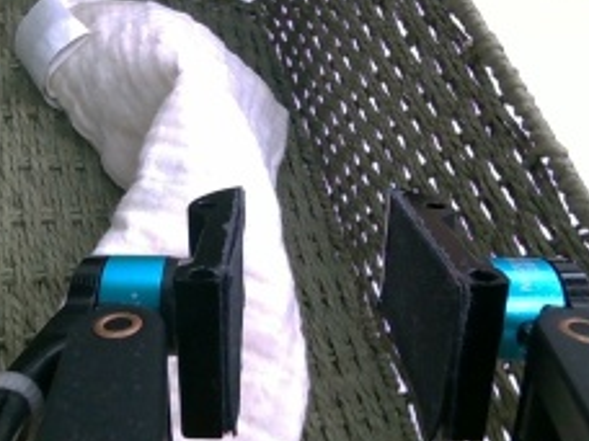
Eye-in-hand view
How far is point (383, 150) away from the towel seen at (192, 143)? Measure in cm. 9.4
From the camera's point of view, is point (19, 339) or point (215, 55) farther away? point (215, 55)
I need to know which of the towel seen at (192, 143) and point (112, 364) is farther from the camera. towel seen at (192, 143)
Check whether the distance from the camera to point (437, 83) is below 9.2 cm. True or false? False
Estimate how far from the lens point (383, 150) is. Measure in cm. 24.2
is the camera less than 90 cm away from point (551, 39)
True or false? True
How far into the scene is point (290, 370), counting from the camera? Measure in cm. 16.0
